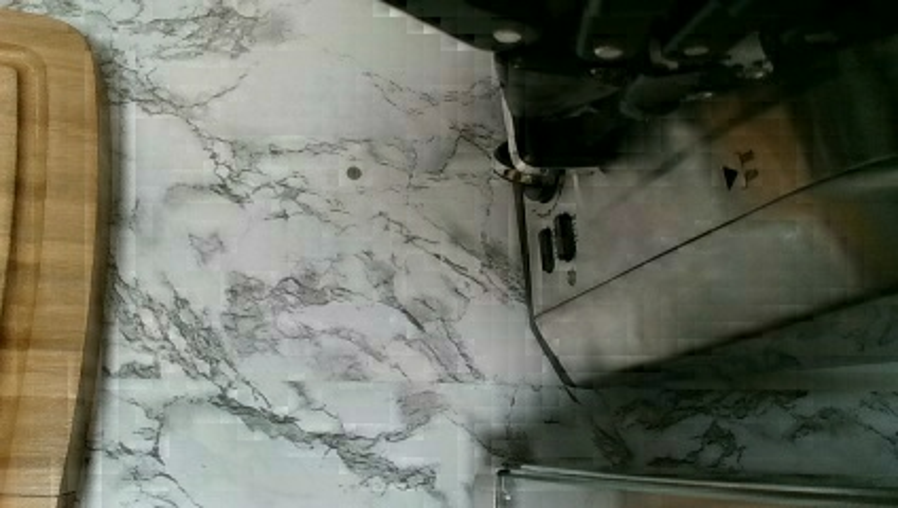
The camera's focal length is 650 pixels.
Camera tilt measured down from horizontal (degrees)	69 deg
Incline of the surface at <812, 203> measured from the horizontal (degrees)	70 deg
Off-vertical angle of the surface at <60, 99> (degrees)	89 deg
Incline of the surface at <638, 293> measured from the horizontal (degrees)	88 deg
